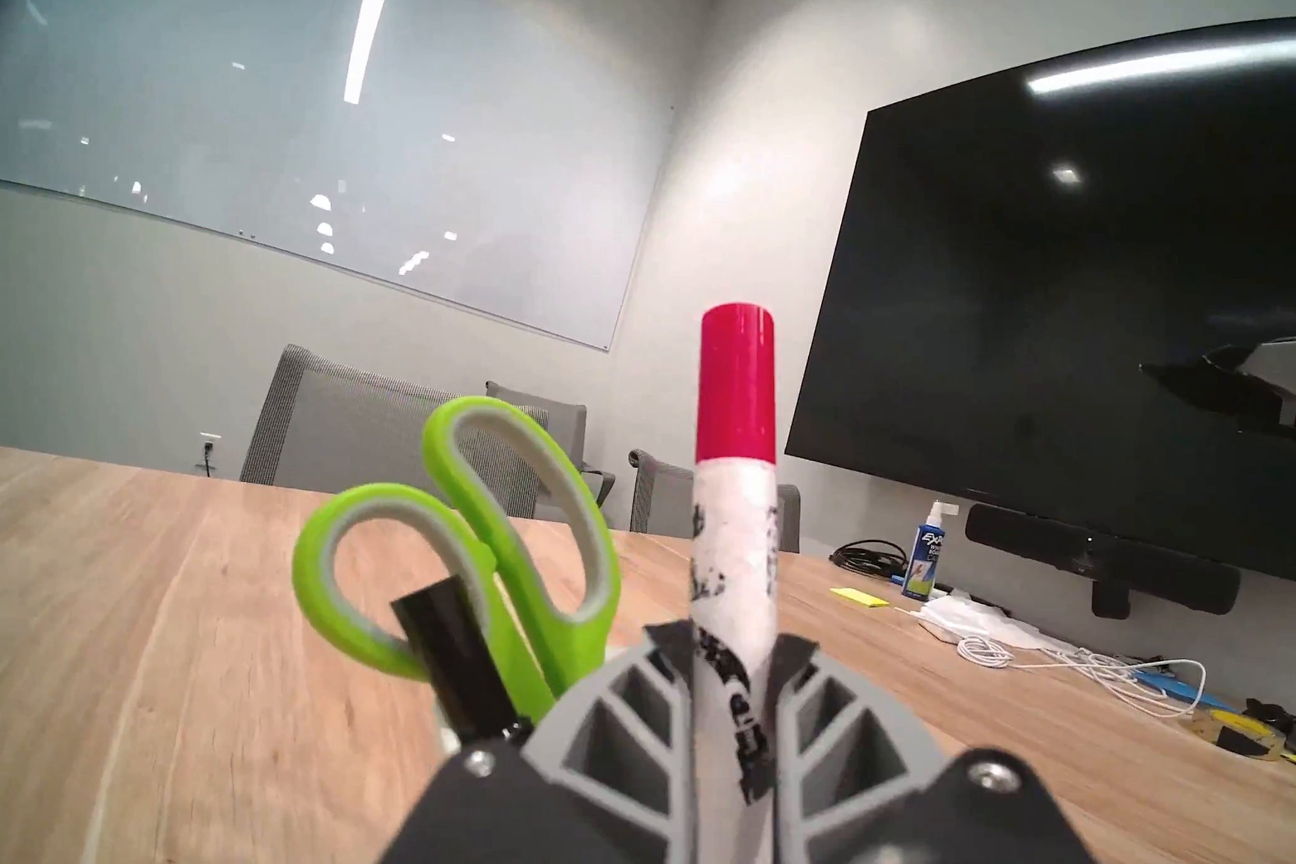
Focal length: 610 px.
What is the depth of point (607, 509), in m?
2.54
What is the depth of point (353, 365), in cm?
215.6
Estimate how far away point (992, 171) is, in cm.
122.8
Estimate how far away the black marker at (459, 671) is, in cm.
12.7
